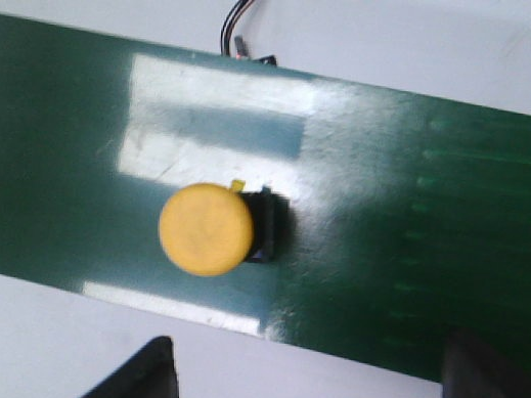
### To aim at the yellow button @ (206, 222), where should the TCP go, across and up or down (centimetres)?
3.4cm to the left, 2.1cm up

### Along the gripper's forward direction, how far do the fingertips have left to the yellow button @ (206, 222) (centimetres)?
4.5cm

